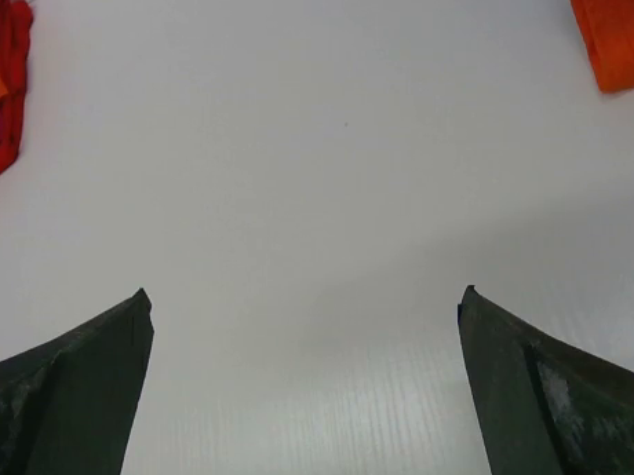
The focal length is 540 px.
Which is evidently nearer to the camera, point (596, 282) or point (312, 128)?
point (596, 282)

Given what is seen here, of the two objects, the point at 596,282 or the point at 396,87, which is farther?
the point at 396,87

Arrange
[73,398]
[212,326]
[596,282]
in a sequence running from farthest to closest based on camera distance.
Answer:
[212,326] > [596,282] > [73,398]

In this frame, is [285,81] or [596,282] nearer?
[596,282]

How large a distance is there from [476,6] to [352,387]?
0.706 ft

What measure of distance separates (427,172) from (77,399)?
0.211 meters

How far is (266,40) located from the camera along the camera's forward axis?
378 mm

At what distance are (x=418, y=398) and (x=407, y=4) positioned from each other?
0.742ft

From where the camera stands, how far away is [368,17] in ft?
1.098

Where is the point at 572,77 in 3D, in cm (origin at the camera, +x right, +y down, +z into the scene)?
(12.1, -7.6, 25.3)

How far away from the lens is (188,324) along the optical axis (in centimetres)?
33.0

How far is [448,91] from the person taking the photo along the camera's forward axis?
0.941 feet

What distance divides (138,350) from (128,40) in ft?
1.338

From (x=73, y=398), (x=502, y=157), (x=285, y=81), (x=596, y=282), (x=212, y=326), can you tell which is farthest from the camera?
(x=285, y=81)

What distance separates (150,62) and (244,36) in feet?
0.322

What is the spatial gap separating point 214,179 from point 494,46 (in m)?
0.189

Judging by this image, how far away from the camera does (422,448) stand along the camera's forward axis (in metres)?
0.235

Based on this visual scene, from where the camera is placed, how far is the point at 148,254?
0.370m

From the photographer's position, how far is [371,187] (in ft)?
0.961

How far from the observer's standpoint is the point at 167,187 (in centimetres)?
38.1

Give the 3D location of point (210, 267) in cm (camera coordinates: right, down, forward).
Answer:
(-6.6, 1.9, 33.6)

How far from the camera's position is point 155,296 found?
1.156 ft

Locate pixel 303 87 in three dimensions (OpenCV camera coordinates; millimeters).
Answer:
(-8, -95, 343)
